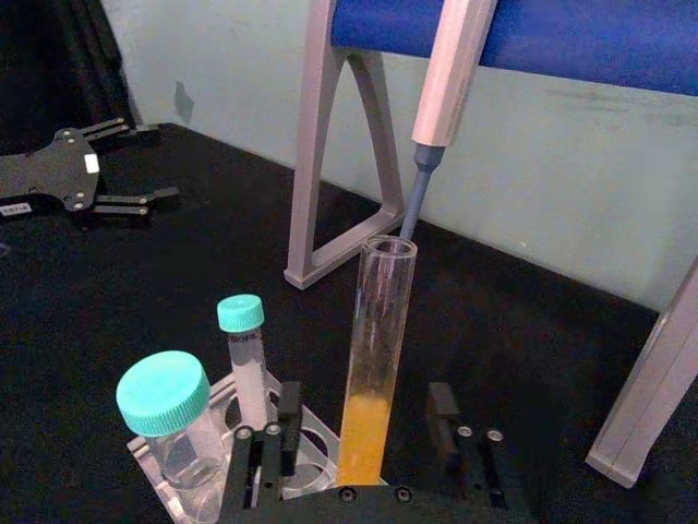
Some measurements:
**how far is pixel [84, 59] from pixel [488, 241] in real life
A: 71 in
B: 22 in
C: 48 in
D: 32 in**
D

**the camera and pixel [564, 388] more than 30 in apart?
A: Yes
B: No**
B

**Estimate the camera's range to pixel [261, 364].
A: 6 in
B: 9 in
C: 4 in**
B

